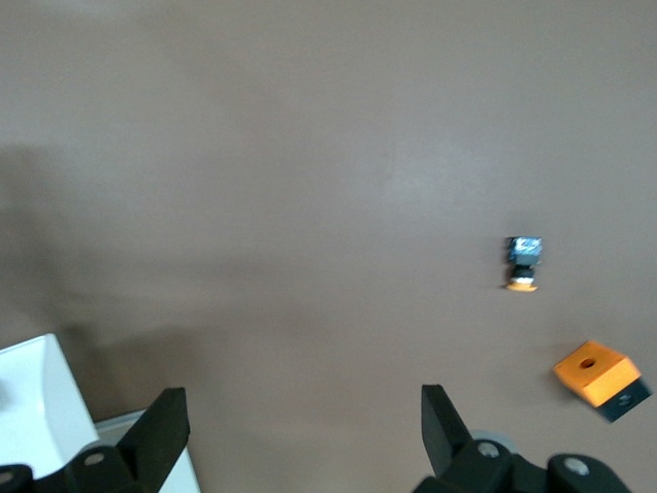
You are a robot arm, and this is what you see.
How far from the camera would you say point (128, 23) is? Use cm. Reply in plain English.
In camera coordinates, point (128, 23) has a depth of 55.6 cm.

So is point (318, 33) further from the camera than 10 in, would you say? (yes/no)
Yes

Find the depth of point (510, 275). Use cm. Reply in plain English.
Along the camera's viewing axis, point (510, 275) is 59.5 cm out.

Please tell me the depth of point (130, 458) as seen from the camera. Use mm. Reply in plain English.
The distance between the lens and point (130, 458) is 112 mm.

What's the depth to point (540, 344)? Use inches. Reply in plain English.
From where the picture was taken, point (540, 344) is about 23.9 in away.

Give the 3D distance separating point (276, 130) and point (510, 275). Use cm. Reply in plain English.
distance from point (276, 130) to point (510, 275) is roughly 40.6 cm

